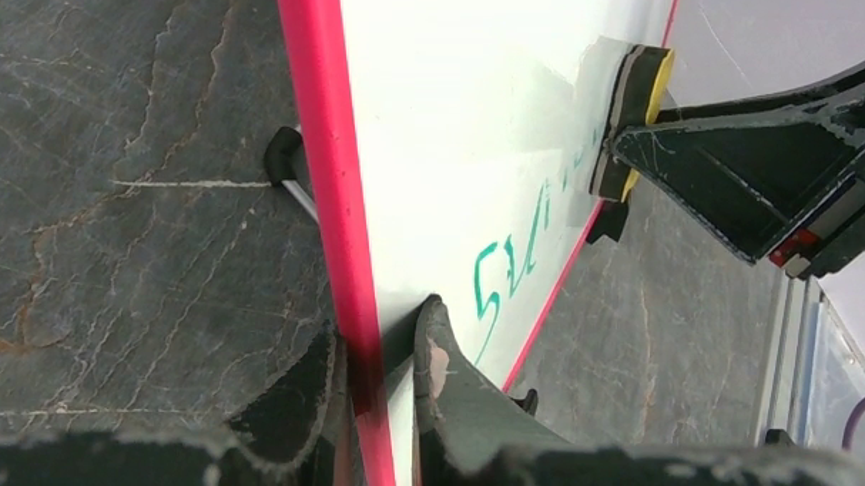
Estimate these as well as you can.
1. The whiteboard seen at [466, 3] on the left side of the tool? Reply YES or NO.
NO
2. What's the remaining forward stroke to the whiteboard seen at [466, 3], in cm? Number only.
2.6
